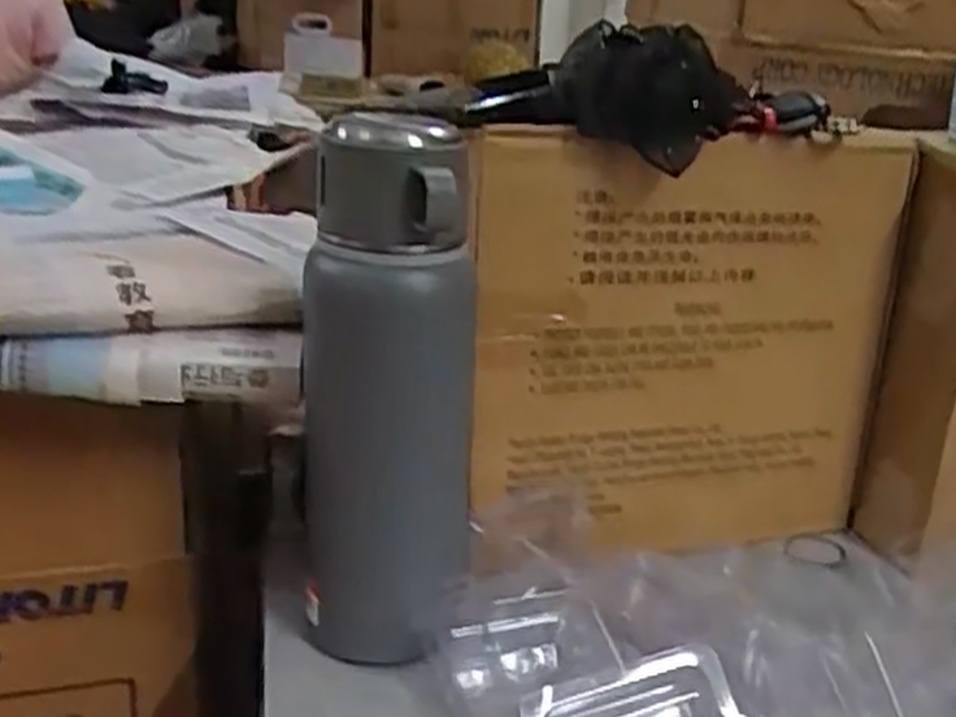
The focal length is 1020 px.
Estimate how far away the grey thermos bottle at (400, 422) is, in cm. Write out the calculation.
Edges: (387, 114), (387, 663)
True size: about 27.1 cm
Size in the image = 663 - 114 = 549 px
Depth = focal length * true size / size in the image = 1020 * 27.1 / 549 = 50.3 cm
